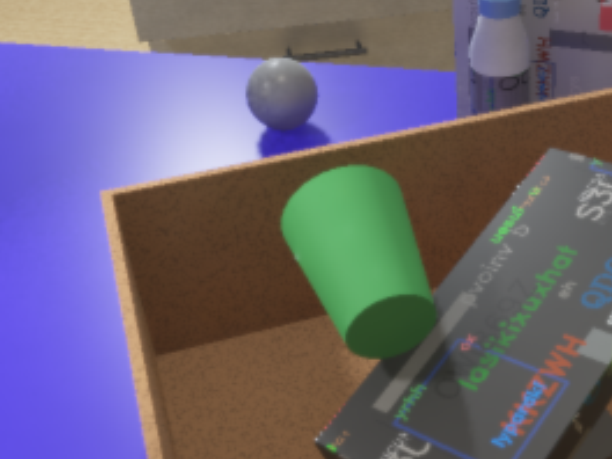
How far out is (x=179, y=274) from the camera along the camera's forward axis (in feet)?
2.110

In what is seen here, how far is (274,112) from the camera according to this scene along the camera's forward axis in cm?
85.5

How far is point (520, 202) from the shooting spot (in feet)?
1.909

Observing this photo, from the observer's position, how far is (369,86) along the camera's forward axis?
935mm

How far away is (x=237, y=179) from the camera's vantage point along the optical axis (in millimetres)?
617

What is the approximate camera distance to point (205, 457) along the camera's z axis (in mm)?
597

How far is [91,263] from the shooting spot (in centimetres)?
76.5
